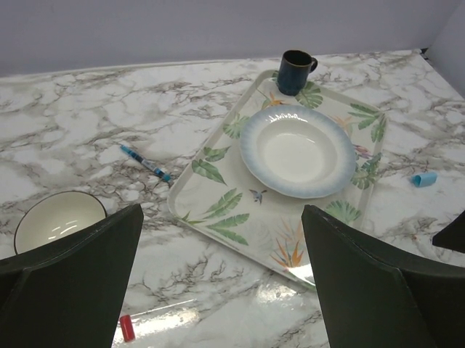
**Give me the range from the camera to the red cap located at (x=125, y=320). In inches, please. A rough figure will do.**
Roughly 15 inches.

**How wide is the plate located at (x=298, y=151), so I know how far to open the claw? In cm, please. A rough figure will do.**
Roughly 20 centimetres.

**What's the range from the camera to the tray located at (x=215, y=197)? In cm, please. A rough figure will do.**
Roughly 48 centimetres.

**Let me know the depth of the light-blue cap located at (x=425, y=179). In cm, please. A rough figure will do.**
Roughly 53 centimetres.

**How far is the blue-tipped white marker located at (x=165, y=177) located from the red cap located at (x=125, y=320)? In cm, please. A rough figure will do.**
Roughly 23 centimetres.

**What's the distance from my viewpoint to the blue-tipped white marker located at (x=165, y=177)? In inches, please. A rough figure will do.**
Roughly 20 inches.

